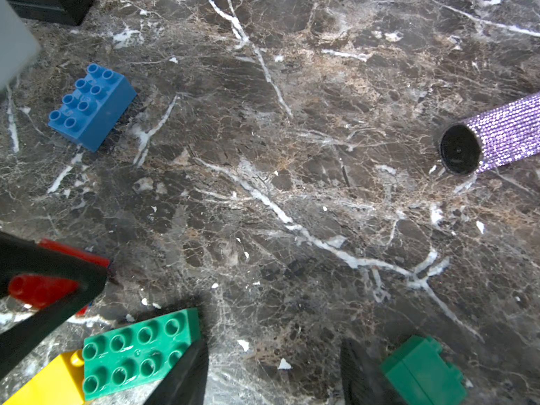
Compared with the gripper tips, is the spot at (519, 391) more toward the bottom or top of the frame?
bottom
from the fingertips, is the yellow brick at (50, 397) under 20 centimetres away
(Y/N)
Y
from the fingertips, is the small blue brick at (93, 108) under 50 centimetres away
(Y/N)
Y
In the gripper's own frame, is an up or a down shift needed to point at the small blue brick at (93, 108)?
up
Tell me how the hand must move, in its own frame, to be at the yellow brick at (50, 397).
13.2 centimetres left; 6.6 centimetres down; 1.7 centimetres forward
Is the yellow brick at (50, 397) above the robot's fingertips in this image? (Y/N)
N
